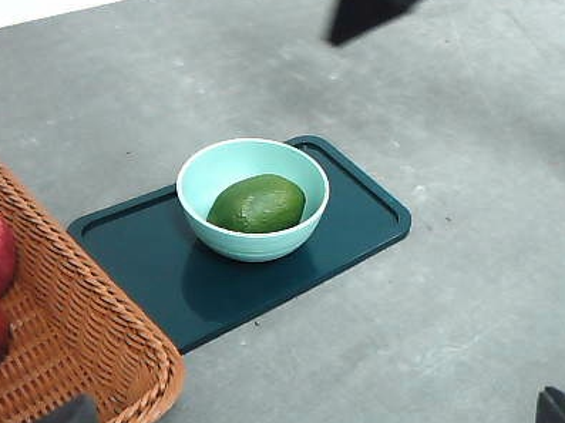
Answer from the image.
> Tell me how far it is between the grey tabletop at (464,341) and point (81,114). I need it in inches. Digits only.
16.9
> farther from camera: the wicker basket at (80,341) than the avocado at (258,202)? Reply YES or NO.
NO
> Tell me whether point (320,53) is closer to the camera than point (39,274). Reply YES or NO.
NO
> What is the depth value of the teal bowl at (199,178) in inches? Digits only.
21.1
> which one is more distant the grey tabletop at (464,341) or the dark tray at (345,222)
dark tray
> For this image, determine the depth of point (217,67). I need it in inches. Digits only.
29.5
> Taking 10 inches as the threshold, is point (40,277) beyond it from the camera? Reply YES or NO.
YES
